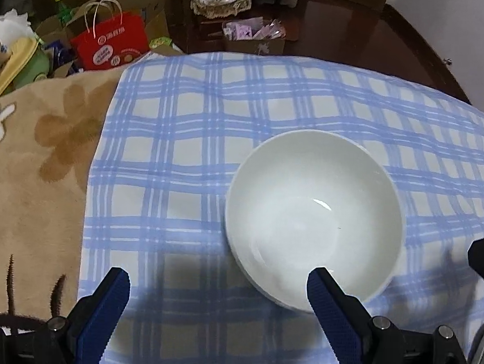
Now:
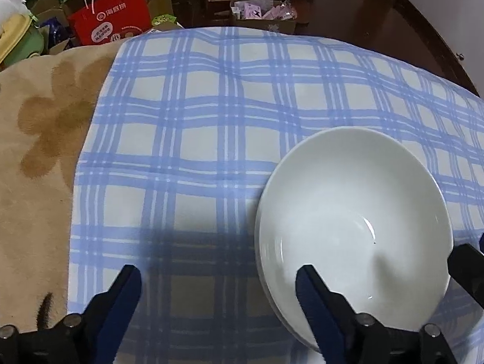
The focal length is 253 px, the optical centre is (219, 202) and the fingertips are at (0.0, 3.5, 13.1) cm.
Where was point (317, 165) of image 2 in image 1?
[278, 163]
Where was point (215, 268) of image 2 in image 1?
[200, 248]
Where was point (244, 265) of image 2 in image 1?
[224, 245]
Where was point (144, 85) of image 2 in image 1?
[143, 105]
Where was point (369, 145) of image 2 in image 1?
[324, 144]
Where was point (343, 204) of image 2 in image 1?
[307, 196]
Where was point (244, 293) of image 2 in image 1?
[224, 268]
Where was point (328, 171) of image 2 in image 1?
[288, 167]
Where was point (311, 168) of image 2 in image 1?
[273, 166]
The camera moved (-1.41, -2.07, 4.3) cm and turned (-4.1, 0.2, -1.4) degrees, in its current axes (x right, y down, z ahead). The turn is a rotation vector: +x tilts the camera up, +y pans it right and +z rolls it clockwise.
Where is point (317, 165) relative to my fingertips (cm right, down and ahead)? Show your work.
Same point in image 1: (278, 163)
Lens distortion: too large to triangulate
Estimated depth ≈ 14.4 cm
Right of the camera ≈ 6.0 cm
Down from the camera ≈ -2.2 cm
From the fingertips = (right, down, depth) − fingertips = (6.0, -2.2, 14.4) − (0.0, 3.5, 13.1) = (6.0, -5.7, 1.3) cm
Between the fingers? no
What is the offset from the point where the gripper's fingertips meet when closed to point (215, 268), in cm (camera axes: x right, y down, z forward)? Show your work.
Same point in image 1: (200, 248)
Lens distortion: small
Without the rotation = (200, 248) rotated by (4.1, -0.2, 1.4) degrees = (198, 229)
Disparity in y = 229 − 268 = -39 px
Pixels from centre = 229 − 202 = 27 px
Depth = (focal length × move down − pixels from centre × move ahead) / disparity = (253 × (-2.07) − 27 × 4.3) / (-39) = (-523.71 − 116.1) / (-39) = -639.81 / (-39) = 16.4 cm
Right of the camera = (x − centre x) × depth / focal length = (215 − 219) × 16.4 / 253 = -0.3 cm
Down from the camera = (y − centre y) × depth / focal length = (268 − 202) × 16.4 / 253 = 4.3 cm
From the fingertips = (right, down, depth) − fingertips = (-0.3, 4.3, 16.4) − (0.0, 3.5, 13.1) = (-0.3, 0.8, 3.3) cm
Between the fingers? no
